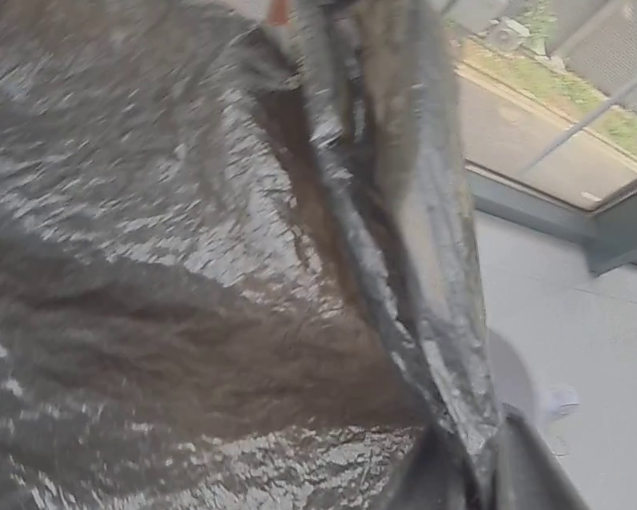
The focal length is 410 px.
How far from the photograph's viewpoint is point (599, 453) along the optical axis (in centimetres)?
75.7

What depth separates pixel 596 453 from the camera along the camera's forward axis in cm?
75.5

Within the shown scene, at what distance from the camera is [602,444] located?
76.8 cm

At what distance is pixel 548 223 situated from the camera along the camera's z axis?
0.887m
